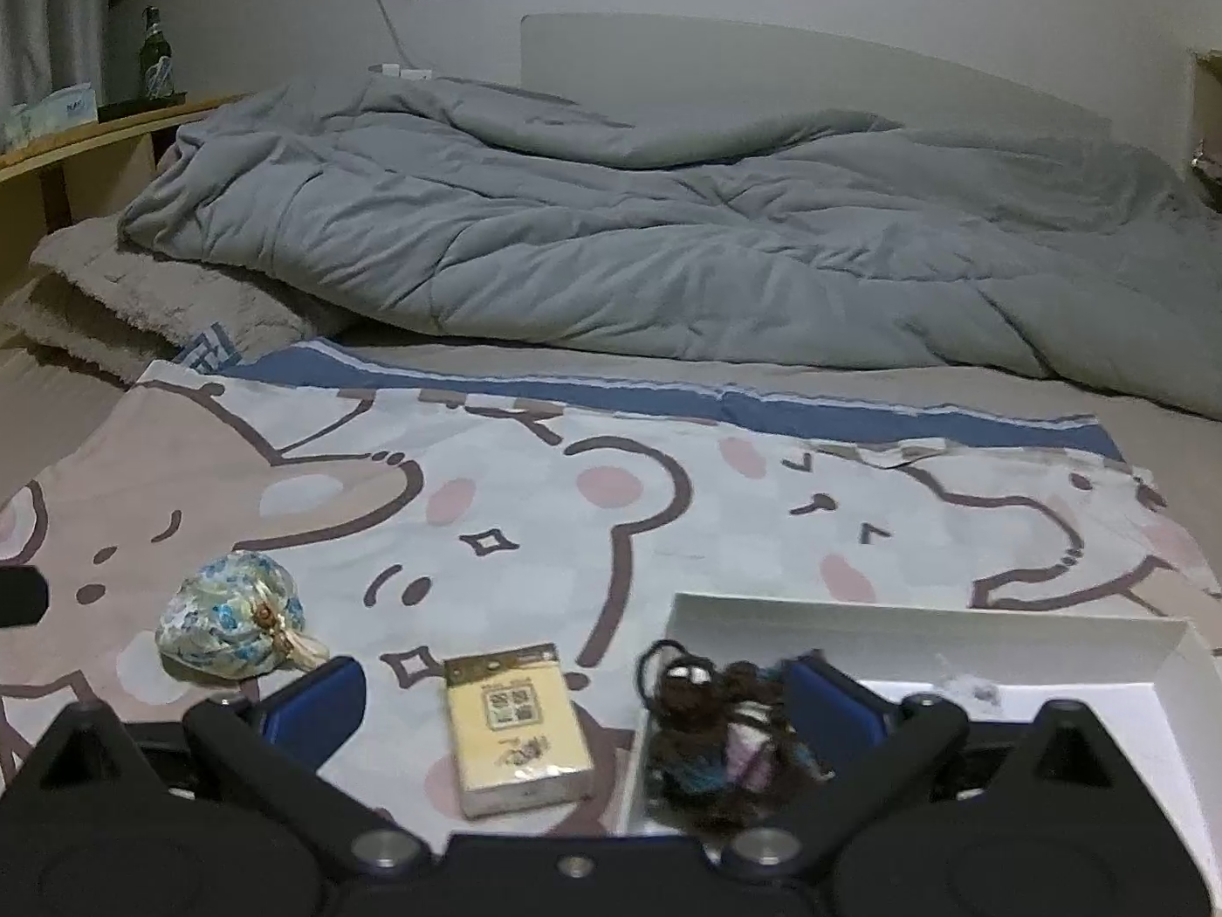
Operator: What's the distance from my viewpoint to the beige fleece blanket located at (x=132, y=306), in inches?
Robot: around 22.8in
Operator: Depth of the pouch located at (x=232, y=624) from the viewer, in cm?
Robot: around 29.7cm
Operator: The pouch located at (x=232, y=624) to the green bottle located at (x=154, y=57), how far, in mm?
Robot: around 1314mm
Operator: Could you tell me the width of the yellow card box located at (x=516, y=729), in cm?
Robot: around 5.4cm
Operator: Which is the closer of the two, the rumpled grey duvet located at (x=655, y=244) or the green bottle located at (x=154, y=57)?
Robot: the rumpled grey duvet
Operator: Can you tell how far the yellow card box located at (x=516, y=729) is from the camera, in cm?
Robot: around 25.8cm
